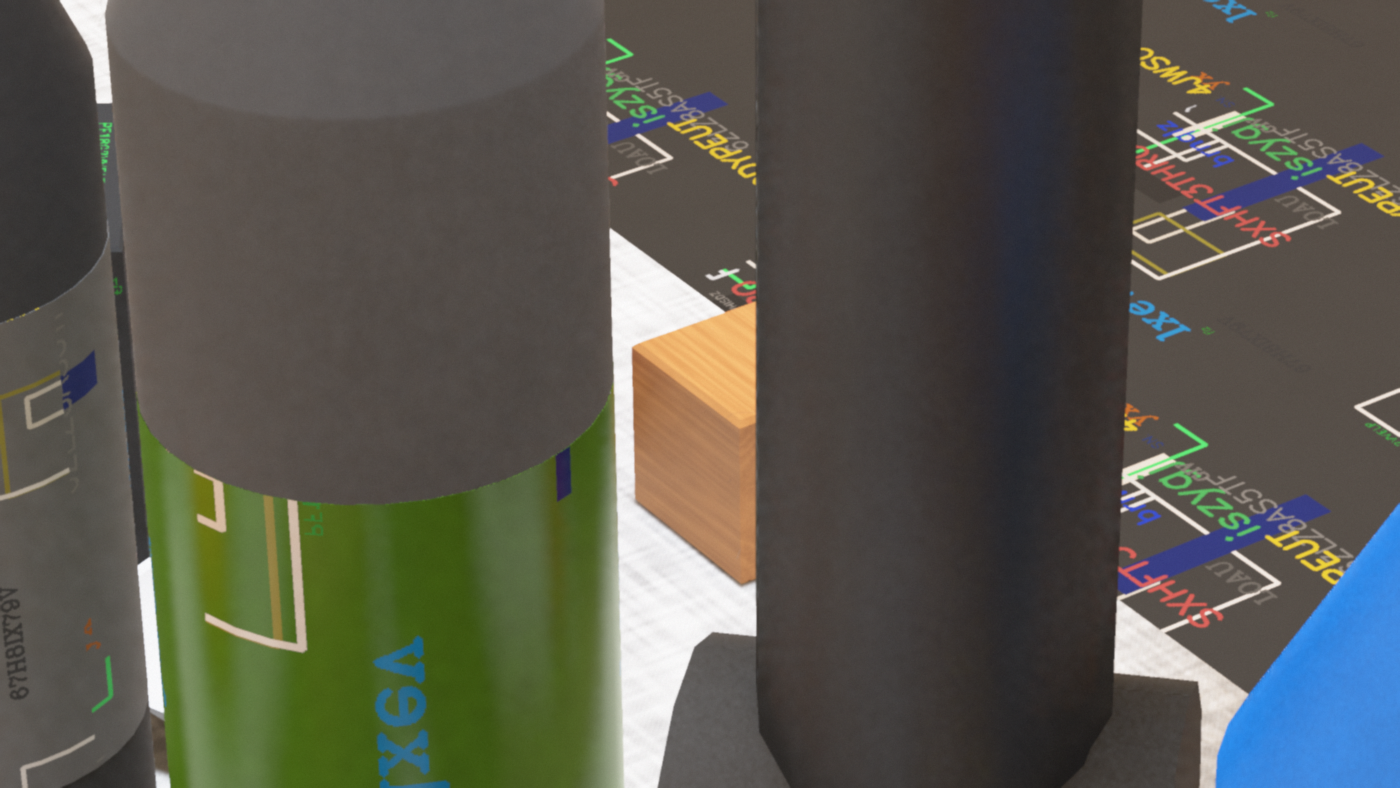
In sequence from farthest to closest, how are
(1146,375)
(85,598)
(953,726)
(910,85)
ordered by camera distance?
(1146,375) → (85,598) → (953,726) → (910,85)

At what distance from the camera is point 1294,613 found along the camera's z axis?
2637mm

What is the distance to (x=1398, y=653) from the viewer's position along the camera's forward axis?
61.5 cm

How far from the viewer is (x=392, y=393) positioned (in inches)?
33.09

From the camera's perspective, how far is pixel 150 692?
105.9cm

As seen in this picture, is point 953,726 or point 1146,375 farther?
point 1146,375

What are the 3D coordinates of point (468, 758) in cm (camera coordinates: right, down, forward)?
(-4.3, 6.7, 88.4)

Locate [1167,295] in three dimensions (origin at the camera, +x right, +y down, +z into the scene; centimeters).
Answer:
(28.5, -6.0, 293.5)

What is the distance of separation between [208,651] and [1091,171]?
10.08 inches

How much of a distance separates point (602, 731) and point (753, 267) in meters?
2.07

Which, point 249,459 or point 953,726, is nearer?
point 953,726

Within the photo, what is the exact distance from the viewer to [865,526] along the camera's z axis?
710mm

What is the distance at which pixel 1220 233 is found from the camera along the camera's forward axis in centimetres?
300.0

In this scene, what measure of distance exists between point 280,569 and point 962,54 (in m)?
0.24

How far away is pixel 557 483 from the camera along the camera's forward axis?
869mm

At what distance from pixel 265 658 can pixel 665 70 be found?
92.08 inches

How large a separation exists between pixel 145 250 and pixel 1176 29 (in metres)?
2.44

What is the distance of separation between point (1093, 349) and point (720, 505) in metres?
0.41

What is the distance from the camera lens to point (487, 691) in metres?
0.88

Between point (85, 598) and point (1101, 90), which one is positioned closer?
point (1101, 90)

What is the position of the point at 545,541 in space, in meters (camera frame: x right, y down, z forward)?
(-0.028, 0.027, 0.872)

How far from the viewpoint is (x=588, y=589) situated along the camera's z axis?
0.89 metres

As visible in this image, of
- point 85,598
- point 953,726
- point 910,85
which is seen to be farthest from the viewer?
point 85,598
